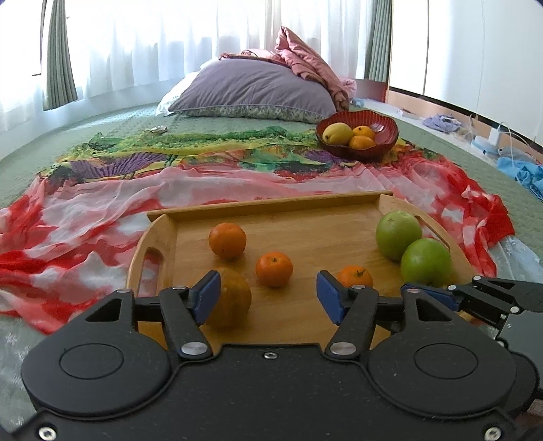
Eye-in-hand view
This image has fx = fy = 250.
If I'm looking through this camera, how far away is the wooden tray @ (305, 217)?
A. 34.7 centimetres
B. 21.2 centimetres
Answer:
A
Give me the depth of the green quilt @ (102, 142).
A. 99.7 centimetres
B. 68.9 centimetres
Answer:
B
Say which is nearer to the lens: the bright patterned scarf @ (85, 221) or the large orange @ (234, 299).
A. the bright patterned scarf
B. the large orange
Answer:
B
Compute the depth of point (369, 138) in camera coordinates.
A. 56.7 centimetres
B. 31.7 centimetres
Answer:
A
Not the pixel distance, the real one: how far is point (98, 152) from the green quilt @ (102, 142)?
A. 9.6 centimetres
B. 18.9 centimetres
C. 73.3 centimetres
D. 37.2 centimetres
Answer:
A
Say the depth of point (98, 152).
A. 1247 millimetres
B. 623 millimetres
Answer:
B
